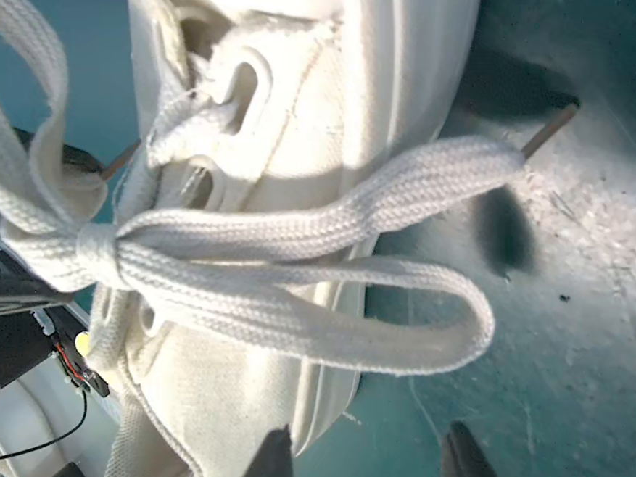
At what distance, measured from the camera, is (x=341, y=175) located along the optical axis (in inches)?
4.40

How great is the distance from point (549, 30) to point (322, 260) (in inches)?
2.95

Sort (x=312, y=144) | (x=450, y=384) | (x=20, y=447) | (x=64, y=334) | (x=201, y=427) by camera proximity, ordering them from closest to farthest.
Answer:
(x=312, y=144), (x=201, y=427), (x=450, y=384), (x=64, y=334), (x=20, y=447)

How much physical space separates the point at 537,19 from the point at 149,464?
0.18 meters

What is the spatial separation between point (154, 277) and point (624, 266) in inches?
4.59

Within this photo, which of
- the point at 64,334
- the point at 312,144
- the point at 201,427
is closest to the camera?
the point at 312,144

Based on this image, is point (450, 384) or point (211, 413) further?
point (450, 384)

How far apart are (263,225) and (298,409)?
7.9 cm

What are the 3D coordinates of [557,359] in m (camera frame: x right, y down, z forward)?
(0.074, 0.034, 0.150)

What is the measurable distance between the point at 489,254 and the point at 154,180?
0.10 metres

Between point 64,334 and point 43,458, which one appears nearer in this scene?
point 64,334

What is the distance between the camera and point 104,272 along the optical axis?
124 millimetres

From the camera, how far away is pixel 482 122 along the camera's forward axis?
5.05 inches

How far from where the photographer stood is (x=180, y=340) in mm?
146

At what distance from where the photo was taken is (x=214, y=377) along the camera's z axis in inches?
6.07

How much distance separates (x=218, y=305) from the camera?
0.12 m

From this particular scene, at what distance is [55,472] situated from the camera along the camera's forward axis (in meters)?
0.85

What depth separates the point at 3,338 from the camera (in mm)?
500

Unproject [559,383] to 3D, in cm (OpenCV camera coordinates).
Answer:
(7.6, 4.2, 15.3)

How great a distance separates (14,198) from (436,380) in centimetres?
14.9

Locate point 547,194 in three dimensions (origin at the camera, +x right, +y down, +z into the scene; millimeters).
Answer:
(62, -11, 126)

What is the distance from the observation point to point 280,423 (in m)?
0.17

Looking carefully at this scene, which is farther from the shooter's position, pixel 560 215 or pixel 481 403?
pixel 481 403
